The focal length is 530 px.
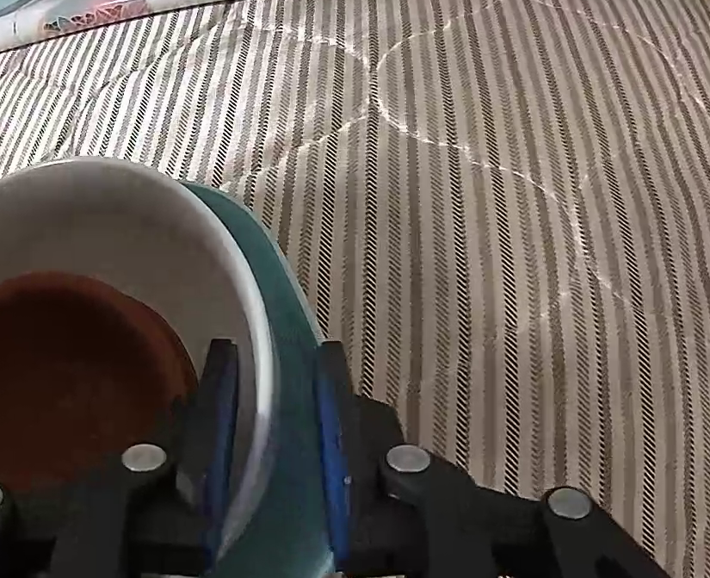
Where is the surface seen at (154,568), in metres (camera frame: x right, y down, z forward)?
(-0.027, 0.042, 0.066)

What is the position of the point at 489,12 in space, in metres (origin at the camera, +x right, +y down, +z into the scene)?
(0.069, -0.130, 0.225)

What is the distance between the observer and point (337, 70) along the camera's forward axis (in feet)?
0.729

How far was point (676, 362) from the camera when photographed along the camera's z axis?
15.8cm

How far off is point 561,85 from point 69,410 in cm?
21.8

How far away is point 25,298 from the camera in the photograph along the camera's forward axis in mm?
109

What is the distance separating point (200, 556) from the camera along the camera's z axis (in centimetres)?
6.7

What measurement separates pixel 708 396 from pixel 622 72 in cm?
14.2

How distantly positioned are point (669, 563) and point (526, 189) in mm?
144

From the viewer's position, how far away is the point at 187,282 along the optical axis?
0.124 m

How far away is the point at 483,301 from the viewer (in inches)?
6.91

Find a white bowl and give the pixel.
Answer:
[94, 222]

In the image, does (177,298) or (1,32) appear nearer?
(177,298)

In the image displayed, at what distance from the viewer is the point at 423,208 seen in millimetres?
191

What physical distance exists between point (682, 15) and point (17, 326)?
0.316 metres

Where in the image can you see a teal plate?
[266, 291]

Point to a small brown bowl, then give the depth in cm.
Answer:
(42, 386), 11.2 cm

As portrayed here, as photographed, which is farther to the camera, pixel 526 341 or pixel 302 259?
pixel 302 259

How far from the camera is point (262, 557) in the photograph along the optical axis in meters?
0.115

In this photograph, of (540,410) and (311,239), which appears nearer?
(540,410)
